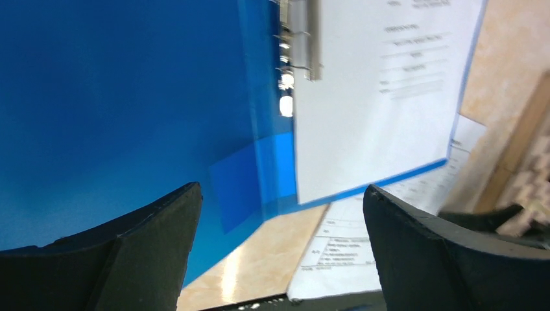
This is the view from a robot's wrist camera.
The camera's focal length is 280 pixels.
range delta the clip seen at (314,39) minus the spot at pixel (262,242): -10.4 cm.
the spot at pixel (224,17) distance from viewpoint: 19.7 cm.
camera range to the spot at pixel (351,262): 39.4 cm.
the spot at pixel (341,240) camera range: 36.3 cm.
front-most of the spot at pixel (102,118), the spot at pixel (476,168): The spot at pixel (102,118).
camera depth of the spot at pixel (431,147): 34.9 cm.
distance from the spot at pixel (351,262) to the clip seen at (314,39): 31.2 cm.
